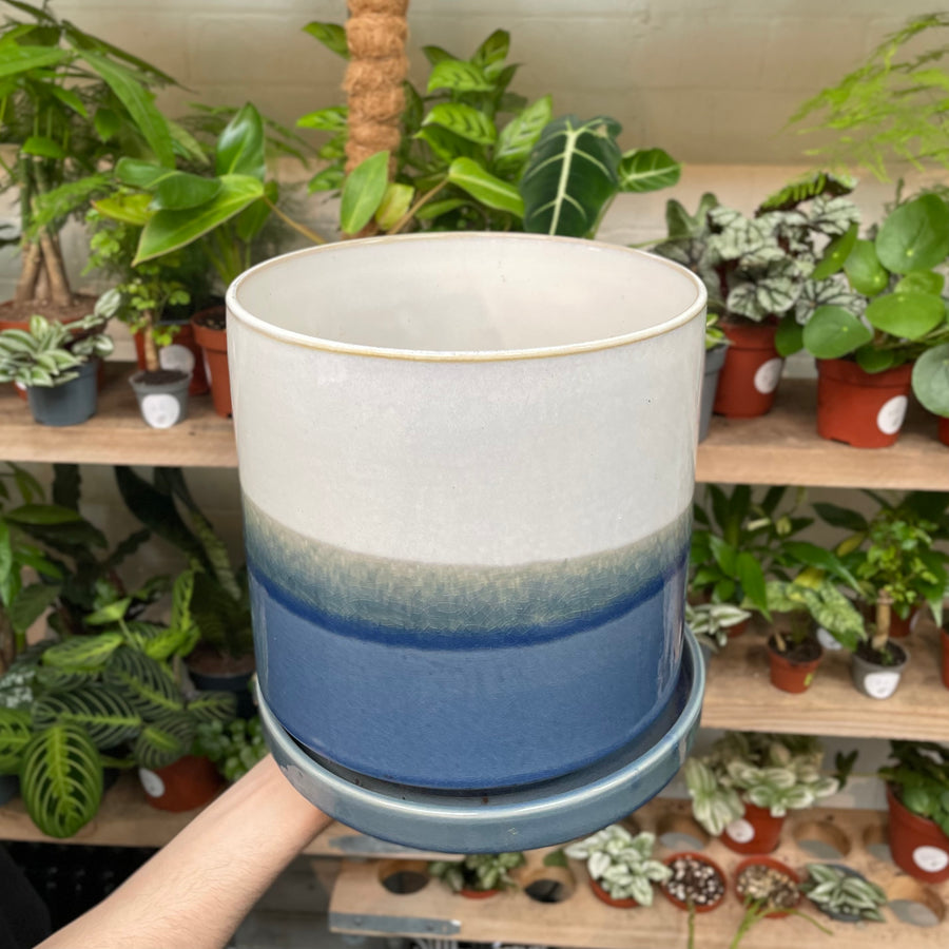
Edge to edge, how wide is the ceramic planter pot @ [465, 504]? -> 0.198 meters
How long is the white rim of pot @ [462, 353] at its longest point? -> 0.202 meters
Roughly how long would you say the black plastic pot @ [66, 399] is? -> 0.075 meters
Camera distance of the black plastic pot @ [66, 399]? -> 1.459 meters
